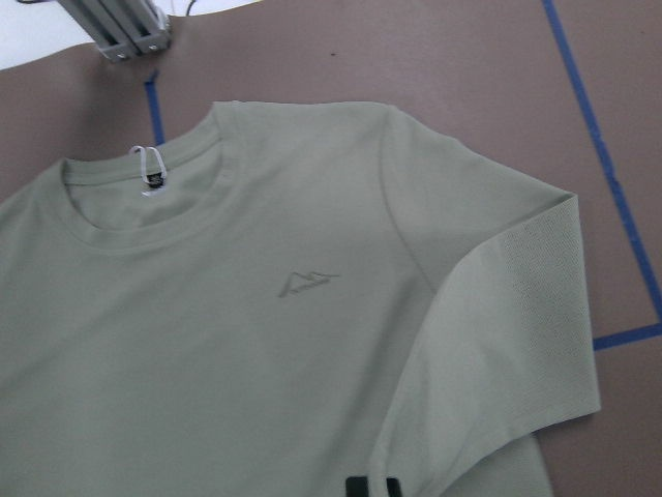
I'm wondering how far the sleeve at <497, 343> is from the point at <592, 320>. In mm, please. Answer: 85mm.
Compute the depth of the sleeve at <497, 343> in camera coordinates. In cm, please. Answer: 40.6cm.
